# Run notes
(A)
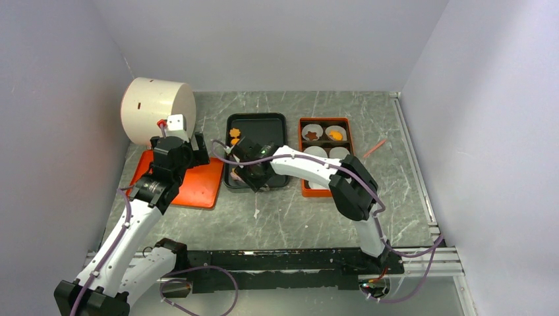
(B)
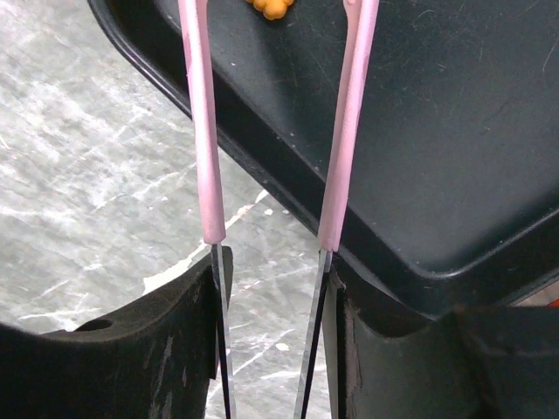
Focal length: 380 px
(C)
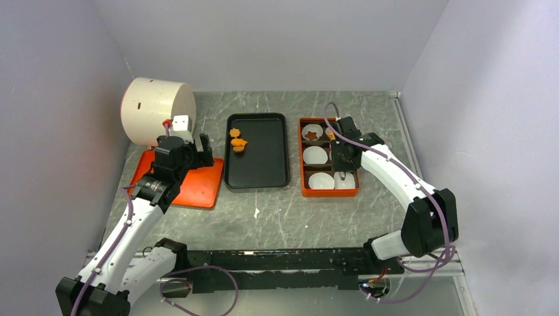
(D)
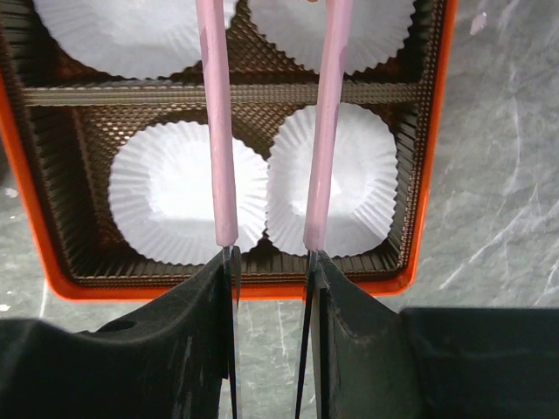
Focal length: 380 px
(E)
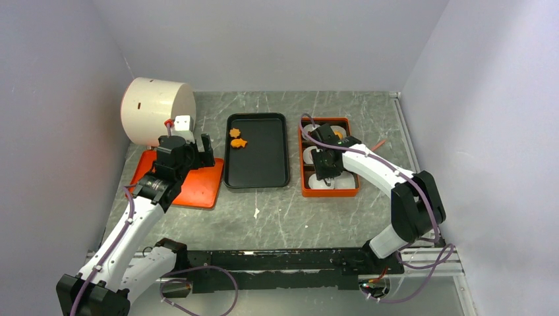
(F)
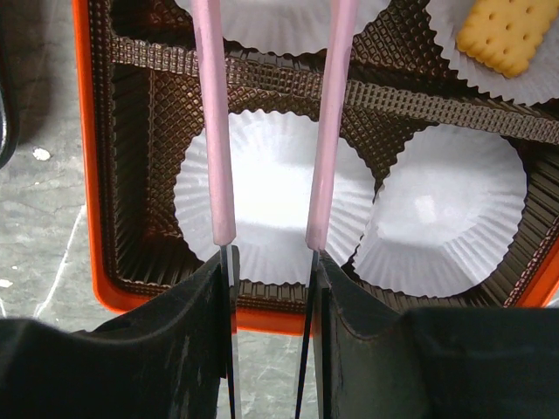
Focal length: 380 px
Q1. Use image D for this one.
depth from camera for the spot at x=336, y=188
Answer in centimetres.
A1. 24

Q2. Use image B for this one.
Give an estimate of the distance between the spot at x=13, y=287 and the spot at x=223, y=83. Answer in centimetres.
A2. 17

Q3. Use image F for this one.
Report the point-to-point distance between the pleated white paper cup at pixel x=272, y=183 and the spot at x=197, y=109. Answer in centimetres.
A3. 5

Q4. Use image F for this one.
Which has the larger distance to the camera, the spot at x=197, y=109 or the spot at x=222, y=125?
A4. spot at x=197, y=109

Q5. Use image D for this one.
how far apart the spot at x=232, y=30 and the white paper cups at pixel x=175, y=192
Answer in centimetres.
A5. 10

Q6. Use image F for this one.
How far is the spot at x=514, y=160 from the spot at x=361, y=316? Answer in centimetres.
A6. 14

